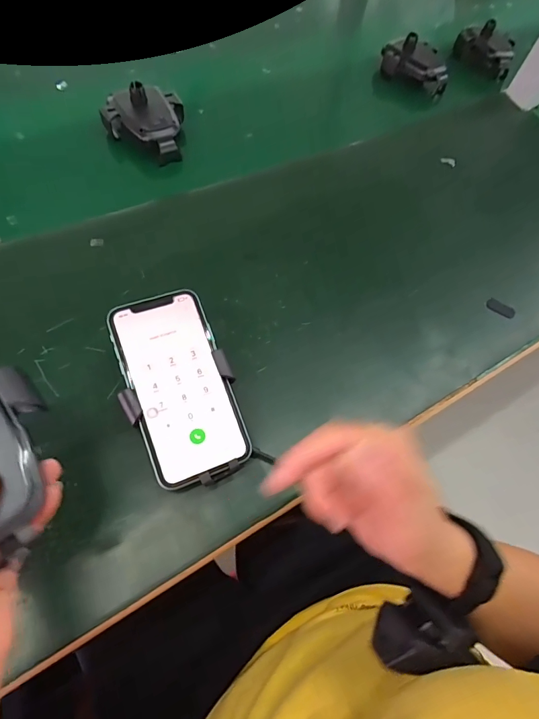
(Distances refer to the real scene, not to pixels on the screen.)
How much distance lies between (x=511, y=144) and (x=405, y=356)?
339 mm

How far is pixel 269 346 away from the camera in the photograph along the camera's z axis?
37.5 cm

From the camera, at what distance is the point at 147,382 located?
0.303m

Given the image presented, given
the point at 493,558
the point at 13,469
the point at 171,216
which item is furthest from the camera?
the point at 171,216

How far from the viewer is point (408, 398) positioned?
0.358 metres

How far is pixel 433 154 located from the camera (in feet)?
1.718

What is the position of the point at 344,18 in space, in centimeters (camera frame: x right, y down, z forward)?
(14.6, -66.3, 75.4)

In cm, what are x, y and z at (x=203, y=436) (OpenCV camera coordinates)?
(-5.1, 6.0, 30.2)

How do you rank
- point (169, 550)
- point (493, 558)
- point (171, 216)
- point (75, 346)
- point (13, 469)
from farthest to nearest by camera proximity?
point (171, 216)
point (75, 346)
point (169, 550)
point (493, 558)
point (13, 469)

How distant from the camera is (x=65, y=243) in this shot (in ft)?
1.304

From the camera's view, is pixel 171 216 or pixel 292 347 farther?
pixel 171 216

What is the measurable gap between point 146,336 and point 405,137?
0.465 m

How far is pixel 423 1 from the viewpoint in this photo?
757mm

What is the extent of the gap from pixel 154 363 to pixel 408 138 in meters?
0.478

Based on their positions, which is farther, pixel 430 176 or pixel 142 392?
pixel 430 176

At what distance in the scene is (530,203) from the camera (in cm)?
45.8

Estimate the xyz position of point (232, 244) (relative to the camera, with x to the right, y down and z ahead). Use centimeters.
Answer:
(-3.9, -12.2, 41.2)

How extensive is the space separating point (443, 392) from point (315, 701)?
268 mm

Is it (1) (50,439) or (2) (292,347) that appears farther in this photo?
(2) (292,347)

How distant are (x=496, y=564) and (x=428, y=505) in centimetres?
7.8

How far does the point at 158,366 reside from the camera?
12.12 inches

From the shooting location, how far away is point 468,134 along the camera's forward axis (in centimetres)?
53.1

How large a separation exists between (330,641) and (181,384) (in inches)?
10.10
